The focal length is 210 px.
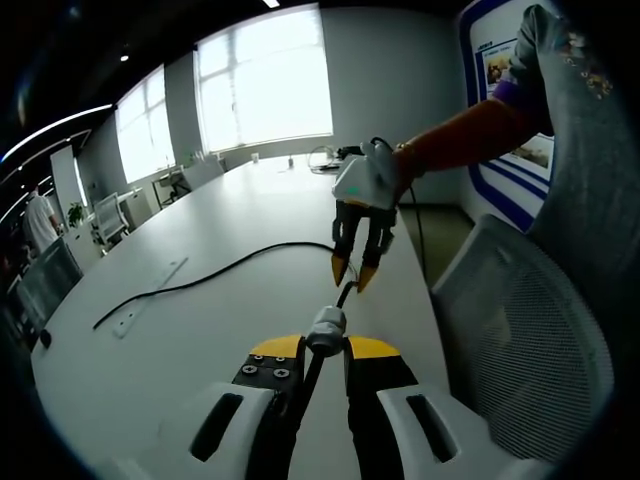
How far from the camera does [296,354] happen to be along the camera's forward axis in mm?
90

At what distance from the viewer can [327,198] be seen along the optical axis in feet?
2.48

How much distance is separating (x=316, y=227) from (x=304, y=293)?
0.796 feet

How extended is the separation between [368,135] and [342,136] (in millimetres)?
287

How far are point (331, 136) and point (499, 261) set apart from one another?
2.37m

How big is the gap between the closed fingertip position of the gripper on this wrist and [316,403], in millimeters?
154

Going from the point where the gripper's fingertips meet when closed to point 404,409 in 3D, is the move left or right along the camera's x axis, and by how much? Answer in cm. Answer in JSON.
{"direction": "right", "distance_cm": 2.2}

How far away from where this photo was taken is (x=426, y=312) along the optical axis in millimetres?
293

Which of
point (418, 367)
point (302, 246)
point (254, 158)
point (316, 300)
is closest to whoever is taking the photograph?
point (418, 367)

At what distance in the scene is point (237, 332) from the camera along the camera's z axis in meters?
0.29

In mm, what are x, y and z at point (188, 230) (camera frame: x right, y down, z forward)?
(-489, -40, 651)

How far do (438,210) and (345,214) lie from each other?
2.54m

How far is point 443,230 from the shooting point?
1.97 m

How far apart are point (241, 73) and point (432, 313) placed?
3.10m

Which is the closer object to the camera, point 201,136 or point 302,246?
point 302,246

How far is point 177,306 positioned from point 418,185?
2501 mm

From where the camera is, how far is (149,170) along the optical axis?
2.96 meters

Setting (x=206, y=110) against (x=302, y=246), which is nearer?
(x=302, y=246)

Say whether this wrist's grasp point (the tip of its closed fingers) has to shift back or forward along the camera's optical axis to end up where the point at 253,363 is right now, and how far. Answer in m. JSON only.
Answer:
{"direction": "back", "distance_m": 0.035}

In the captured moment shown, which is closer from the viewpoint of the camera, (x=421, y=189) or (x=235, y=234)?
(x=235, y=234)

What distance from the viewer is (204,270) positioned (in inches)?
17.29

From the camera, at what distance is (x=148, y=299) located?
352 mm

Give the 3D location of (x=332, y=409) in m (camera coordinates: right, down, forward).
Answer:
(0.010, 0.193, 0.187)

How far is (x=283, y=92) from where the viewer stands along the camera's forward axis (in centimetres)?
204.7

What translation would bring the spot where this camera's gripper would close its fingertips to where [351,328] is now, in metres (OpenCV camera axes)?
(0.036, 0.068, 0.173)

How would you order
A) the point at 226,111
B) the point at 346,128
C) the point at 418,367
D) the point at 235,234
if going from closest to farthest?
the point at 418,367, the point at 235,234, the point at 346,128, the point at 226,111

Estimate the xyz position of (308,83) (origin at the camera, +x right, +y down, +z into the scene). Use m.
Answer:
(-0.181, -1.829, 1.948)
